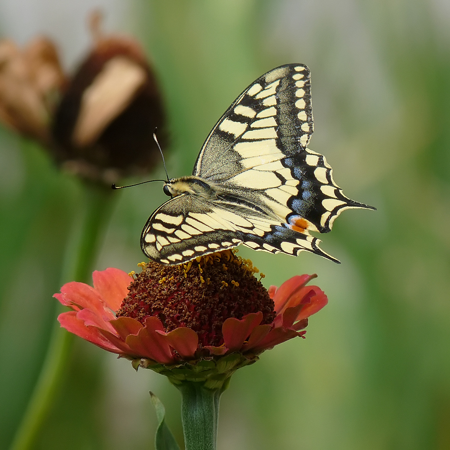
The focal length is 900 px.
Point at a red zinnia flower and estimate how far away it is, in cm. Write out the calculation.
Pixel: (189, 316)
Edges: (59, 318), (325, 304)
Span in pixels = sqrt((325 - 59)^2 + (318 - 304)^2) = 266 px
True span: about 5.1 cm
Depth = focal length * true span / span in pixels = 900 * 5.1 / 266 = 17.3 cm
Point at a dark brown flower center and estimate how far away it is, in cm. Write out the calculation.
Pixel: (199, 295)
Edges: (124, 299), (267, 292)
Span in pixels = sqrt((267 - 124)^2 + (299 - 292)^2) = 143 px
True span: about 2.8 cm
Depth = focal length * true span / span in pixels = 900 * 2.8 / 143 = 17.6 cm
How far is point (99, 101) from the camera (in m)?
0.282
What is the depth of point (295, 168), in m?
0.203
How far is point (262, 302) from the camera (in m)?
0.174
